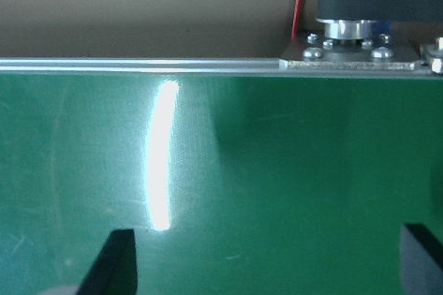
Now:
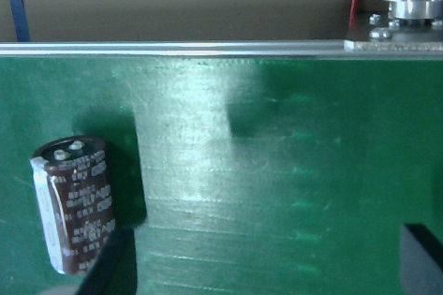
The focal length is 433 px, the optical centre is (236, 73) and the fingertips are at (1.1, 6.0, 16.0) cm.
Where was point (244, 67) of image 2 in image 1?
[202, 83]
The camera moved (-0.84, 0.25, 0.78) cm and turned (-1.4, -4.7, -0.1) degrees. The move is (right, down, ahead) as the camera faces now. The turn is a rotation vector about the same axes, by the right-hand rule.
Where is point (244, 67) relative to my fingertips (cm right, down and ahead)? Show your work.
In image 1: (202, 83)
Lens distortion: small
Corrected for the turn = (202, 83) rotated by (1.4, 4.7, 0.1) degrees = (238, 72)
Shift in x = 238 − 244 = -6 px, too small to triangulate
Depth ≈ 15.9 cm
Right of the camera = (x − centre x) × depth / focal length = (244 − 236) × 15.9 / 433 = 0.3 cm
Down from the camera = (y − centre y) × depth / focal length = (67 − 73) × 15.9 / 433 = -0.2 cm
From the fingertips = (right, down, depth) − fingertips = (0.3, -0.2, 15.9) − (1.1, 6.0, 16.0) = (-0.8, -6.2, -0.1) cm
Would the fingertips close on that exact spot? no
